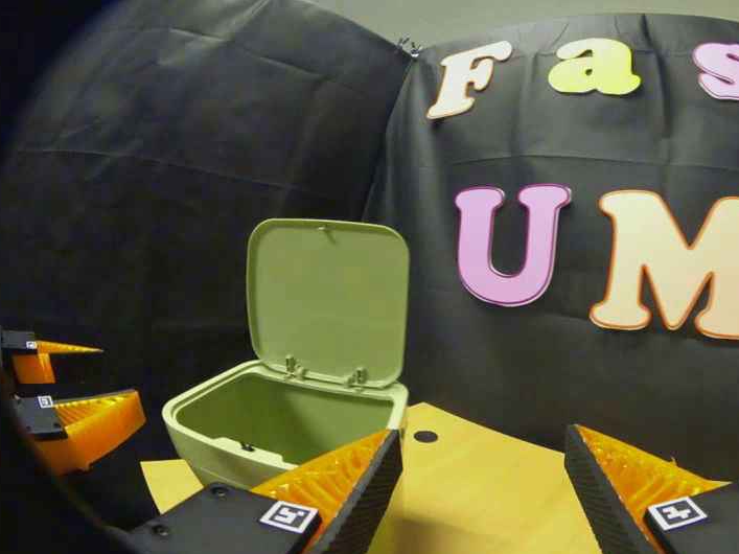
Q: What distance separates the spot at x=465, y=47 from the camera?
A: 906 millimeters
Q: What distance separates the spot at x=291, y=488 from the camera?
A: 97 millimeters
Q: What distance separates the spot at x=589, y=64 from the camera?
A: 588 millimeters
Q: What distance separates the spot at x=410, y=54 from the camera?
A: 1119 millimeters
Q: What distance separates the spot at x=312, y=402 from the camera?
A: 351 millimeters
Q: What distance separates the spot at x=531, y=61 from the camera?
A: 705 millimeters
